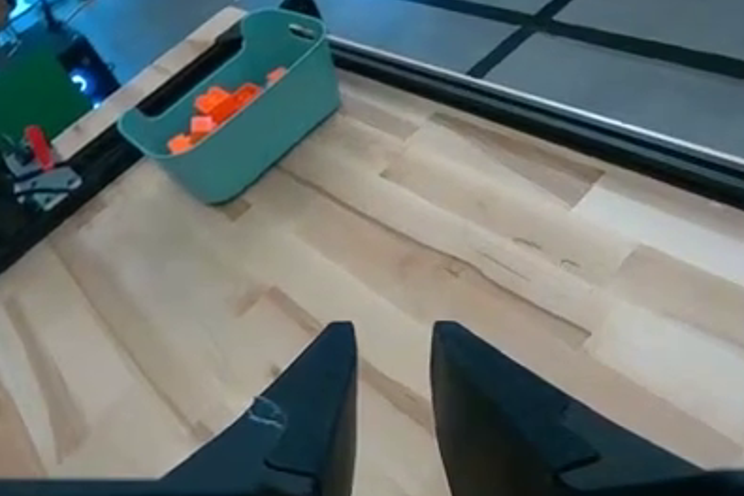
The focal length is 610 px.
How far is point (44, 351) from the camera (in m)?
0.55
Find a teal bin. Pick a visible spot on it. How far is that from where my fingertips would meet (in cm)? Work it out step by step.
Where the fingertips would meet: pixel (406, 352), depth: about 10.9 cm
Teal bin: pixel (223, 166), depth: about 55.0 cm
Ahead = object depth - fingertip depth = 55.0 - 10.9 = 44.1 cm
Right of the fingertips: about -12.2 cm
Down from the fingertips: about -9.1 cm
Distance = sqrt(ahead^2 + right^2 + down^2) = sqrt(44.1^2 + (-12.2)^2 + (-9.1)^2) = 46.7 cm
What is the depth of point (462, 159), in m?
0.51
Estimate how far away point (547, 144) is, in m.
0.49
